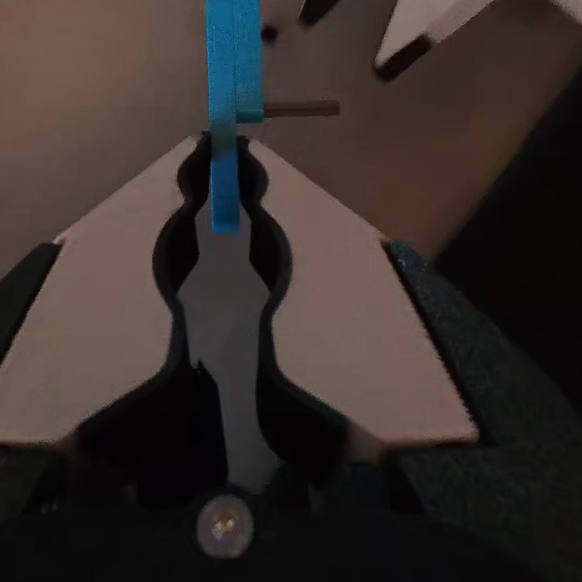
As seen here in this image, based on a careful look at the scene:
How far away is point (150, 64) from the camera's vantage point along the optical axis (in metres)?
0.203

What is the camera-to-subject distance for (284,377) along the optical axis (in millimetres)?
75

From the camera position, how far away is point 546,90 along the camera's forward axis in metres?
0.219

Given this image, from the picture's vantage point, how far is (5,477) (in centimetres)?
6.1

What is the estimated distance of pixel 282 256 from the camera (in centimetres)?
9.6
